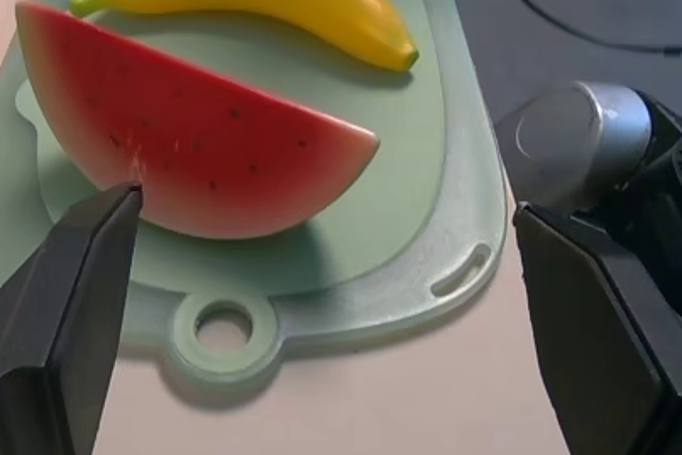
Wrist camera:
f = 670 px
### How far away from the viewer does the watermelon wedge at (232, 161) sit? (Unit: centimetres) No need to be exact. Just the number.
20

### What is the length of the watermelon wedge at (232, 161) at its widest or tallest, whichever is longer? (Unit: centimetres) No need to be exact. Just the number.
11

